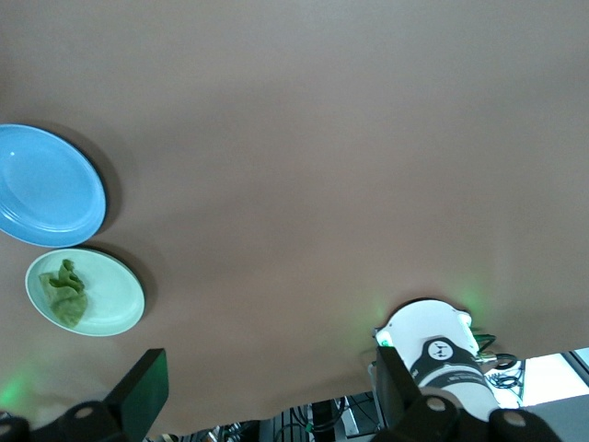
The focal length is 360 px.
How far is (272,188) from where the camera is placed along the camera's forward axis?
557 millimetres

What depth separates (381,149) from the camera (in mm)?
531

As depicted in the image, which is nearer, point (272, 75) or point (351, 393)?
point (272, 75)

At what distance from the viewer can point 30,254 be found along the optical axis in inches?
23.74

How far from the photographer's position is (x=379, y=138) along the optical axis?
52.3cm

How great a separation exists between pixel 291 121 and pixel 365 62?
126 millimetres

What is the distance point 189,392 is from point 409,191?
64.3cm

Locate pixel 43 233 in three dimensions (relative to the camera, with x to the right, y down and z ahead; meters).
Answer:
(-0.407, 0.018, 0.568)

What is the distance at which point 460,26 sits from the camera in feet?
1.488

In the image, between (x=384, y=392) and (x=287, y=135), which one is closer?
(x=384, y=392)

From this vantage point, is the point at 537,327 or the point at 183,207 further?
the point at 537,327

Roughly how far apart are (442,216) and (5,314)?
0.815m

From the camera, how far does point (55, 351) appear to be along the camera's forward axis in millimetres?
718

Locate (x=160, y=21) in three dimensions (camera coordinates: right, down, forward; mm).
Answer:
(-170, -251, 442)

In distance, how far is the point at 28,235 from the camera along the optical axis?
0.560 meters

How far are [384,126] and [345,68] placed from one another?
0.099m

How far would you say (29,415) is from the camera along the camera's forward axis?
2.681 ft

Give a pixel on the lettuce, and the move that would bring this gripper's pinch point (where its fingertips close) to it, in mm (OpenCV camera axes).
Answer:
[64, 294], offset (-388, 64, 443)
